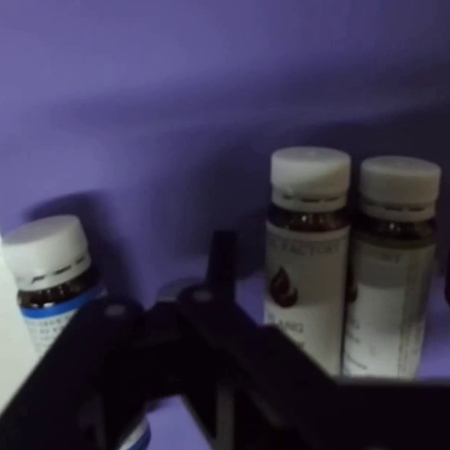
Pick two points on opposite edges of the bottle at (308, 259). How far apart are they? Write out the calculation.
Real size ≈ 2.3 cm
Edges: (266, 257), (345, 262)
Size in the image = √((345 − 266)² + (262 − 257)²) = 79 px
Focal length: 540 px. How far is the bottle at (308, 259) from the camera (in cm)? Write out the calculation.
Distance = focal length × real size / size in the image = 540 × 2.3 / 79 = 15.7 cm
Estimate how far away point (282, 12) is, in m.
0.151
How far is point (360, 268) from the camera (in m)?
0.161
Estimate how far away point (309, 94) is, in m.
0.159
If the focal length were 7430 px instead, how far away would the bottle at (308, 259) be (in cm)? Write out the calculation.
Distance = focal length × real size / size in the image = 7430 × 2.3 / 79 = 216.3 cm
